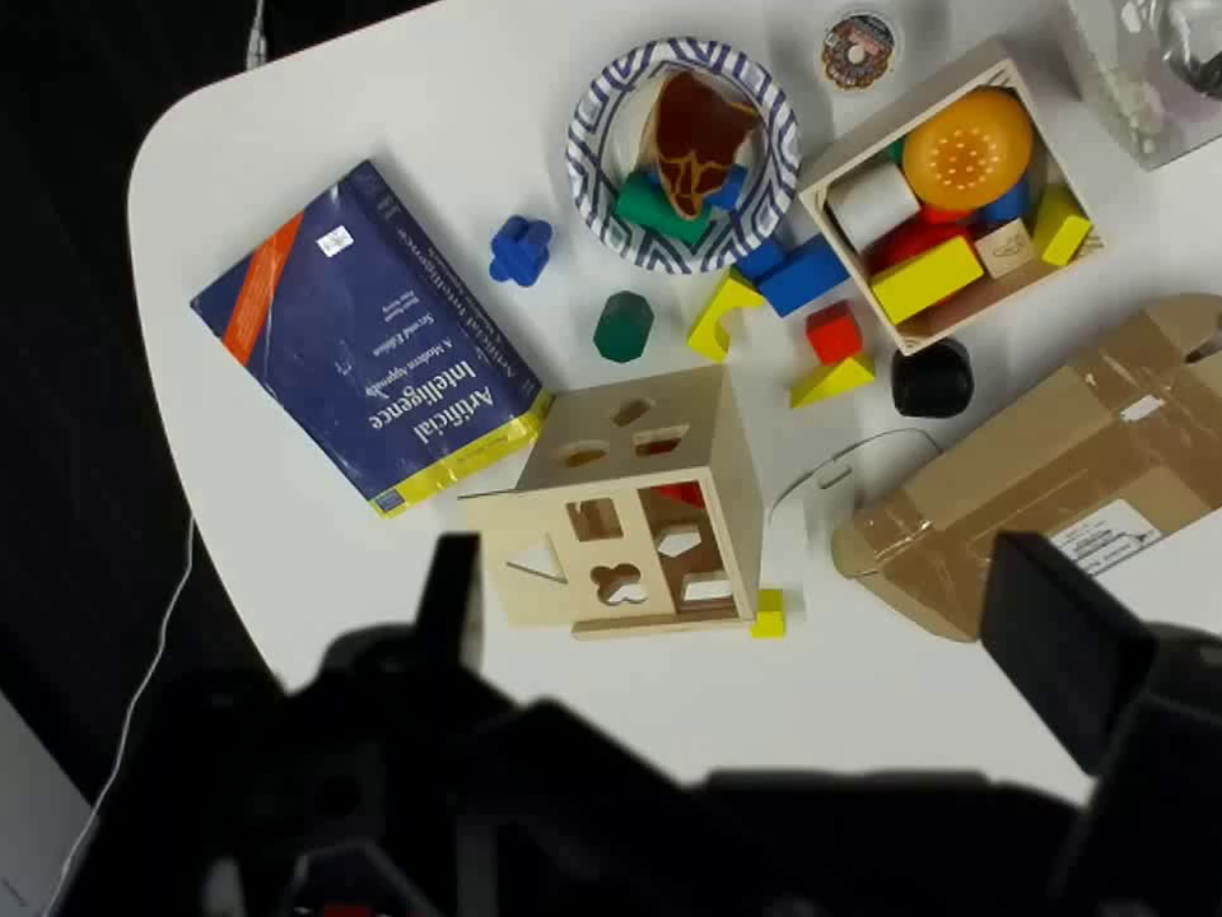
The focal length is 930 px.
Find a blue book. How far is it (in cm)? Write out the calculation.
Pixel: (369, 350)
Endpoints: (278, 231), (475, 471)
Span in the image = sqrt((475 - 278)**2 + (471 - 231)**2) = 310 px
Real span ~ 23.6 cm
Depth = focal length * real span / span in the image = 930 * 23.6 / 310 = 70.8 cm
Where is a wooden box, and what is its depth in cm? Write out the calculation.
Pixel: (640, 536)
Endpoints: (590, 387), (637, 634)
Span in the image = sqrt((637 - 590)**2 + (634 - 387)**2) = 251 px
Real span ~ 19.1 cm
Depth = focal length * real span / span in the image = 930 * 19.1 / 251 = 70.8 cm
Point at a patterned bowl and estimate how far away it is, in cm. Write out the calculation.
Pixel: (592, 167)
Endpoints: (567, 163), (801, 147)
Span in the image = sqrt((801 - 567)**2 + (163 - 147)**2) = 235 px
Real span ~ 15.3 cm
Depth = focal length * real span / span in the image = 930 * 15.3 / 235 = 60.5 cm
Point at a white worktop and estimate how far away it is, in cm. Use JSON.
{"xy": [306, 536], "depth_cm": 91.6}
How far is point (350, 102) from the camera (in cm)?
66.1
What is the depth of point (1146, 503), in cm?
64.2
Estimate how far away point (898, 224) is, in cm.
59.2
